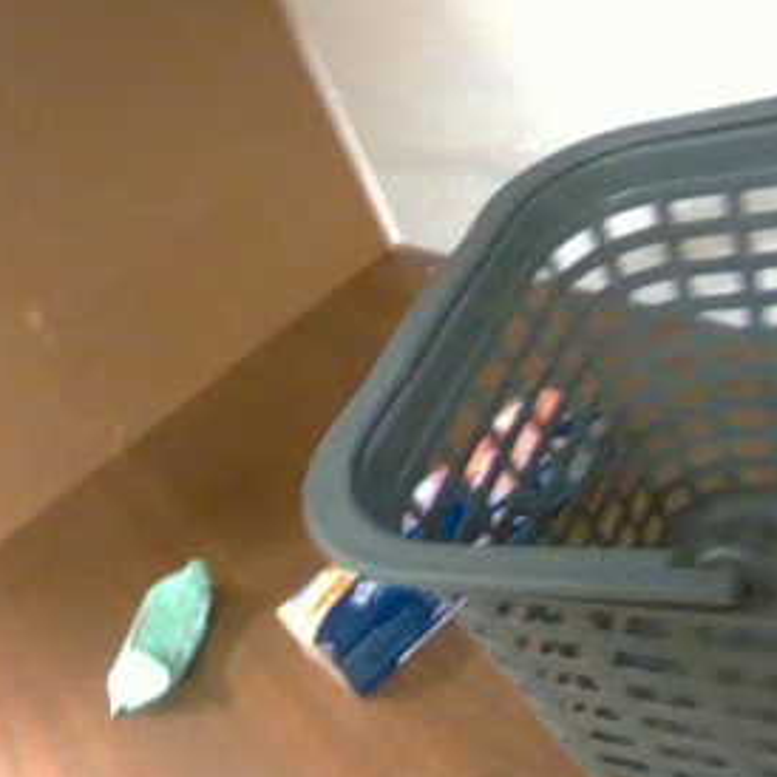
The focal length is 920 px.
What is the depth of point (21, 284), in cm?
93.0
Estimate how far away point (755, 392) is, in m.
0.535
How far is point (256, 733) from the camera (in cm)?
64.1
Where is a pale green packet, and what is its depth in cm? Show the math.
Location: (168, 630)
Edge pixels: (131, 712), (200, 560)
Span in the image = √((200 - 131)² + (712 - 560)²) = 167 px
True span ≈ 12.5 cm
Distance from the camera = focal length · true span / span in the image = 920 · 12.5 / 167 = 68.9 cm
